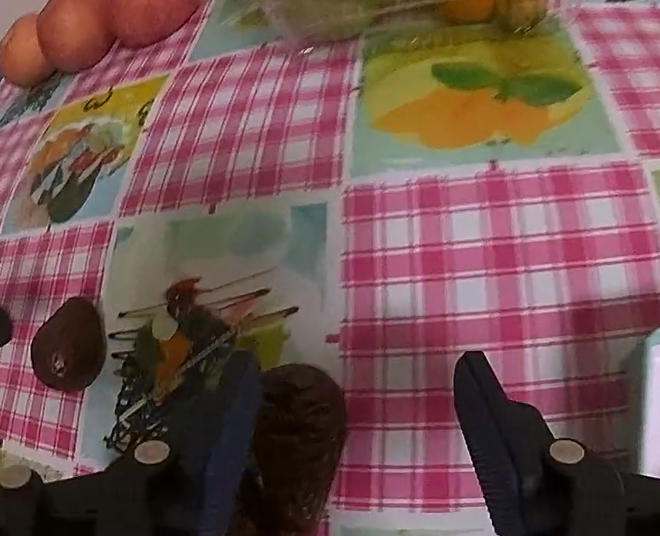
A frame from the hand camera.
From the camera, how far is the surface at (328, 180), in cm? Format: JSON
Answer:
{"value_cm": 19.2}
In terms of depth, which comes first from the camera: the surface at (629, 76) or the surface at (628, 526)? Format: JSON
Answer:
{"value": "surface at (628, 526)"}
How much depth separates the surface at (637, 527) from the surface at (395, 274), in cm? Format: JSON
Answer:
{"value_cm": 10.7}
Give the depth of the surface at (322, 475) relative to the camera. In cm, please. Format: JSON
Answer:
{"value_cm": 13.3}
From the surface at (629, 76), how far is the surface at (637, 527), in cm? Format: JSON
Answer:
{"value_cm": 19.2}
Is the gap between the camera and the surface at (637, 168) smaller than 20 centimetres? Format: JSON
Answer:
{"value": true}
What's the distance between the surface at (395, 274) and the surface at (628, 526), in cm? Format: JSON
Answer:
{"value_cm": 11.9}
